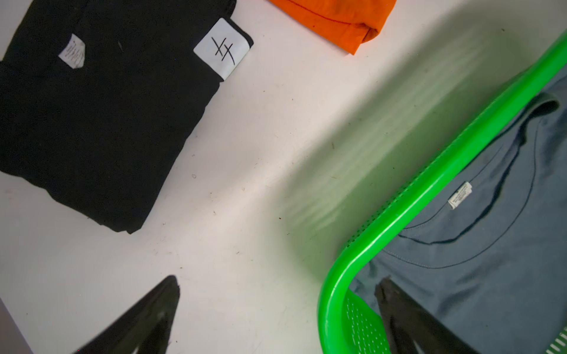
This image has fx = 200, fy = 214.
I want to point straight at the orange t-shirt at (347, 21). In my camera view, up or down?
Answer: up
Along the gripper's forward direction, how far do the fingertips have left to the slate grey cloth t-shirt at (477, 260)?
Answer: 9.0 cm
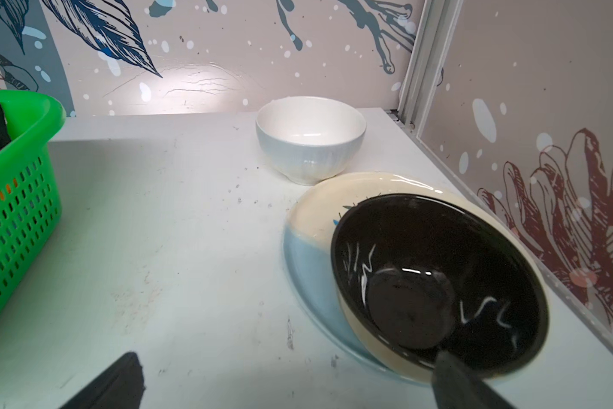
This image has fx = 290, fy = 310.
Along the gripper's forward direction, how far do the fingertips have left to the small white bowl at (309, 129)?
Answer: 31.4 cm
